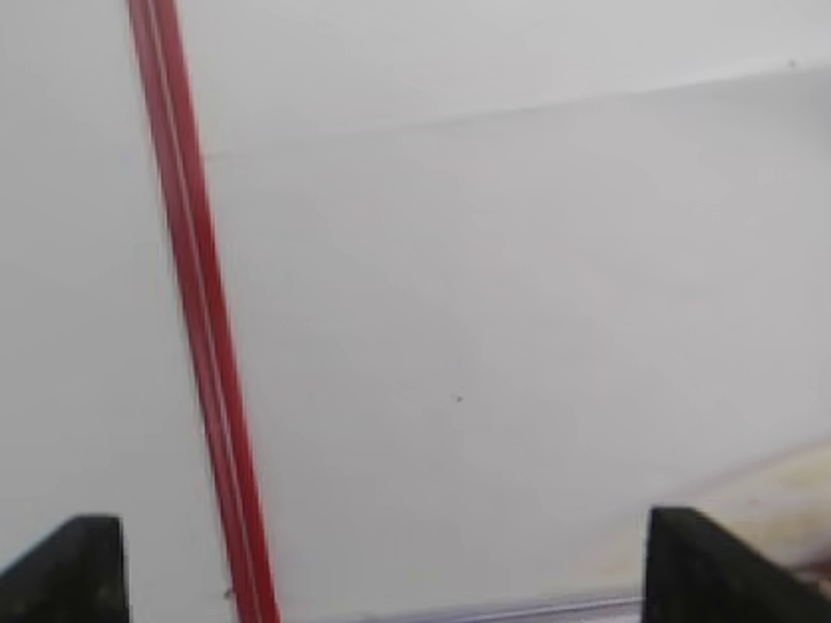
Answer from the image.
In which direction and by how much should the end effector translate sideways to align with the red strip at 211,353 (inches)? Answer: Left: 1.6 inches
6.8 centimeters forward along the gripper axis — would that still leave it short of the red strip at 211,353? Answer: Yes
